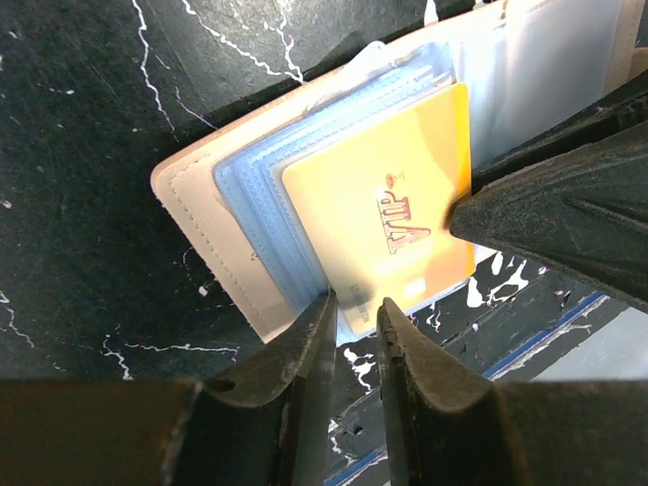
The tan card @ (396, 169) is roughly 5.3 cm across.
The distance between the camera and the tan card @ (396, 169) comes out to 12.4 cm.
